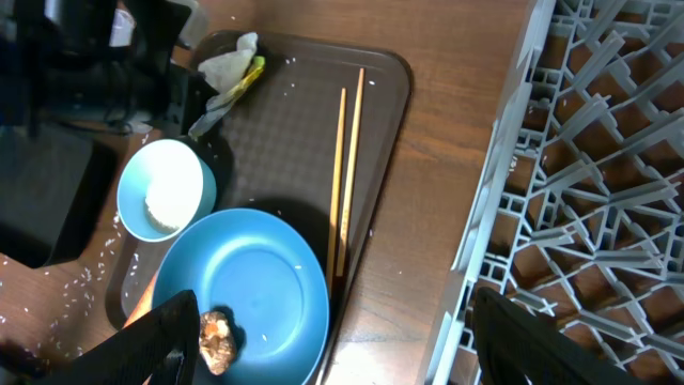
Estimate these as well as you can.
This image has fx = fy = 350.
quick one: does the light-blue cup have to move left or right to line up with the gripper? right
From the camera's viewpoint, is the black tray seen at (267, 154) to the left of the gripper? yes
